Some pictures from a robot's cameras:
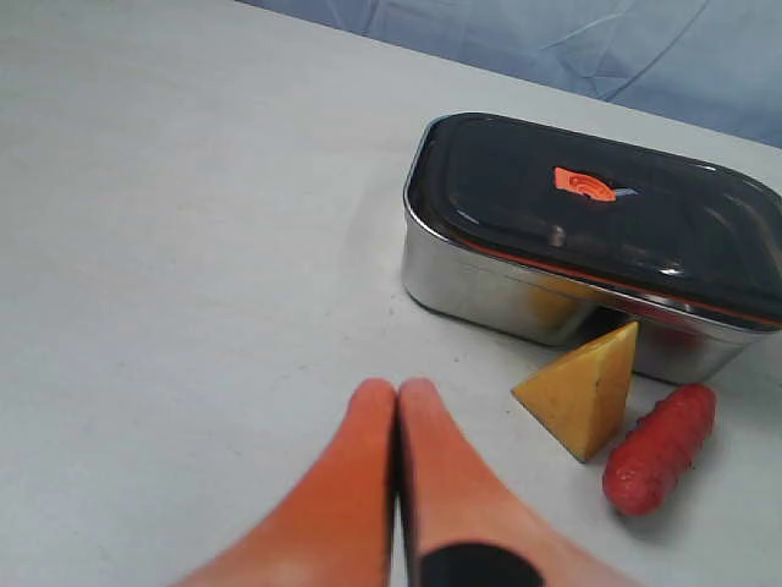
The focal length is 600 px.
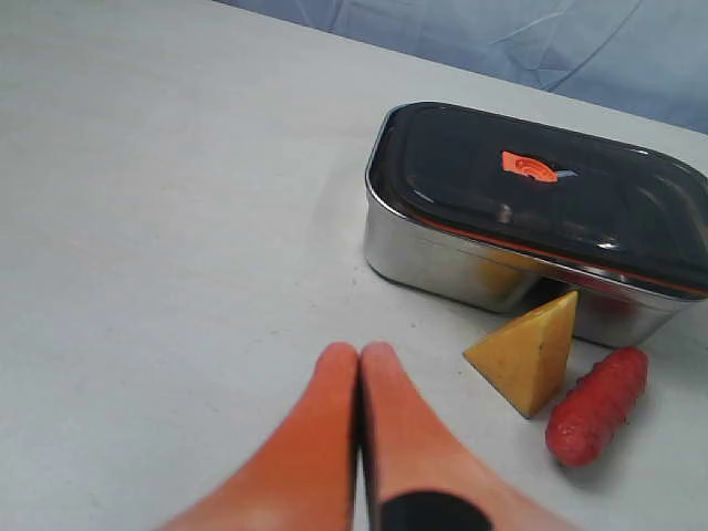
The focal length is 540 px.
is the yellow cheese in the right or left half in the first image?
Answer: right
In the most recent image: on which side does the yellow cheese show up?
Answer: right
